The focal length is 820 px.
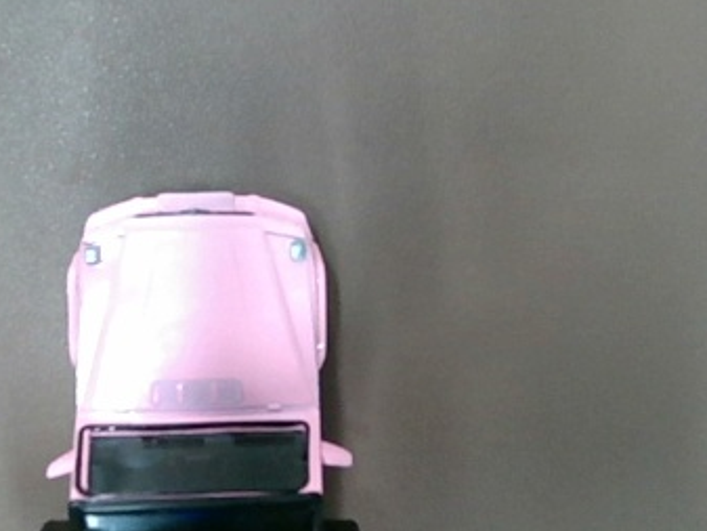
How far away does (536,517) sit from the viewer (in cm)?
19.1

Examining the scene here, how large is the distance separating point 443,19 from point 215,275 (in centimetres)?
7.6

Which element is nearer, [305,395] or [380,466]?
[305,395]

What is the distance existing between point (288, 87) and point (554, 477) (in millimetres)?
106

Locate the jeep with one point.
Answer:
(196, 320)

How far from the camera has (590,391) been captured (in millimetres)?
190

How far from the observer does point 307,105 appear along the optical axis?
177 millimetres

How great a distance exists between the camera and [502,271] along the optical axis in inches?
7.30

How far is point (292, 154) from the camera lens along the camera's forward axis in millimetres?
178

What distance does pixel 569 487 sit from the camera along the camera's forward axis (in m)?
0.192

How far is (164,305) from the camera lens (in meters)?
0.150

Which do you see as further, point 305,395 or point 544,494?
point 544,494

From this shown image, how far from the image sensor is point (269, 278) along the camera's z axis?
0.512ft

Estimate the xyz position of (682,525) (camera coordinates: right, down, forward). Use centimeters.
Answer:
(7.4, 5.9, 19.5)

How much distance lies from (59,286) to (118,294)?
3.2cm

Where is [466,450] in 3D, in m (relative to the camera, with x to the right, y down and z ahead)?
(0.025, 0.041, 0.188)

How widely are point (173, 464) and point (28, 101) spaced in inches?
3.39

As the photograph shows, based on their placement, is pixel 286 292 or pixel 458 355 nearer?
pixel 286 292
